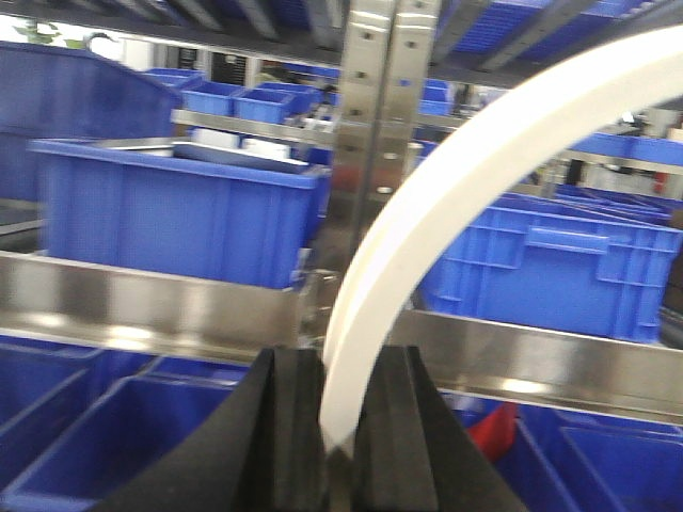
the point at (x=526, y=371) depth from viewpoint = 0.682 m
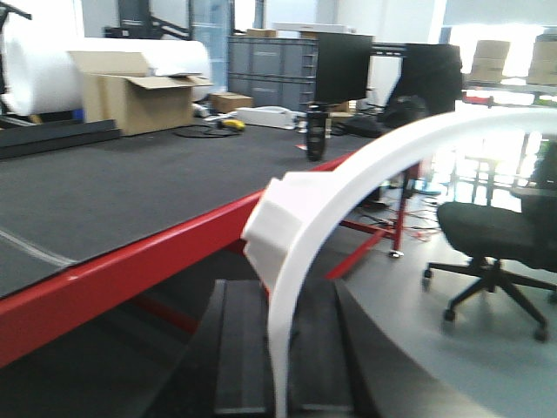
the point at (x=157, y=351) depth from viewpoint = 1.872 m
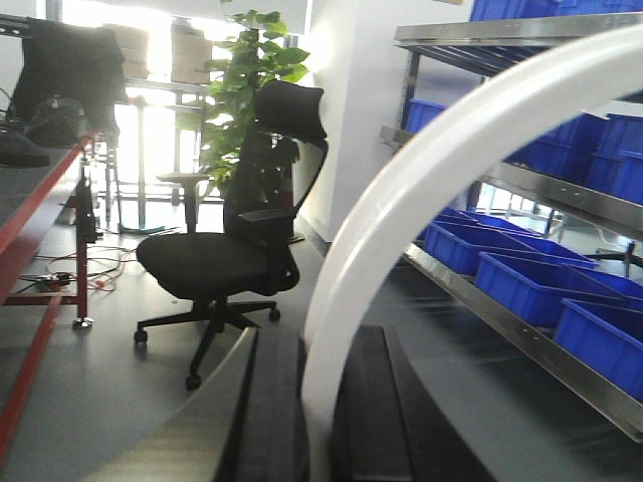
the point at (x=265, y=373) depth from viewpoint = 0.089 m
